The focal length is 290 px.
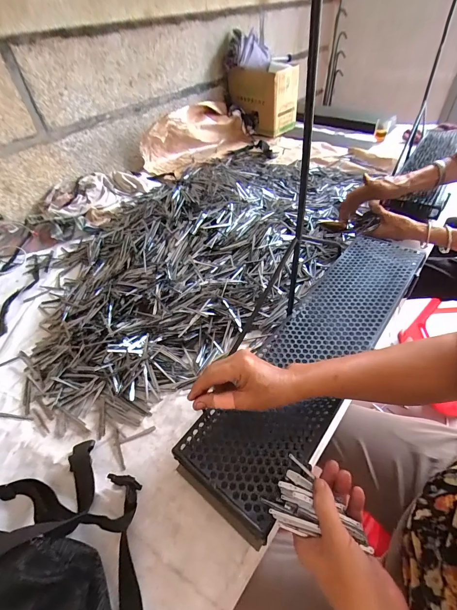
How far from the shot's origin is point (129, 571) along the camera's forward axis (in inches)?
13.31

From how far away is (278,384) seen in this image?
0.346m

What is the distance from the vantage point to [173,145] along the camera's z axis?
118.3 cm

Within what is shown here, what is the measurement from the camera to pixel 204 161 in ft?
3.967

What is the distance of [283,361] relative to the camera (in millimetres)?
451

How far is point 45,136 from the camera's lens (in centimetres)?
92.7

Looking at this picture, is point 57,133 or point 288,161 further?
point 288,161

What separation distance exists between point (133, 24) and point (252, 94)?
60.6cm

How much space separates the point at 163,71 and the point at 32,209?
731 mm

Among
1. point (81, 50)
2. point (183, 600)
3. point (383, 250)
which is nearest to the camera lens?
point (183, 600)

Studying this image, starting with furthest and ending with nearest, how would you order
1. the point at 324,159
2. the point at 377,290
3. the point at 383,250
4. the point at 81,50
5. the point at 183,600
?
the point at 324,159
the point at 81,50
the point at 383,250
the point at 377,290
the point at 183,600

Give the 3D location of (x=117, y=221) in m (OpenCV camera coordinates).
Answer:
(-0.349, -0.261, 0.905)

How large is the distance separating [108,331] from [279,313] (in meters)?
0.341

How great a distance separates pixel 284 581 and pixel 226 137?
1494 millimetres

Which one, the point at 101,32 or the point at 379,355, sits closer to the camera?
the point at 379,355

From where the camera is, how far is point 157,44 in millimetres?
1066

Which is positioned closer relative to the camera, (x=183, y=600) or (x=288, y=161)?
(x=183, y=600)

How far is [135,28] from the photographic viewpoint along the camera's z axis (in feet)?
3.069

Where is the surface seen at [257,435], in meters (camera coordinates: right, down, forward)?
(0.038, 0.171, 0.377)

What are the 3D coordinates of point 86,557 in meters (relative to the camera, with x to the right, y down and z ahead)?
(-0.158, 0.280, 0.320)

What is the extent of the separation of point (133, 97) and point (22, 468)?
1219 millimetres

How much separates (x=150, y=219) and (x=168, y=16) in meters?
0.913

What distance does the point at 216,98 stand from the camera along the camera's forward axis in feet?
4.492
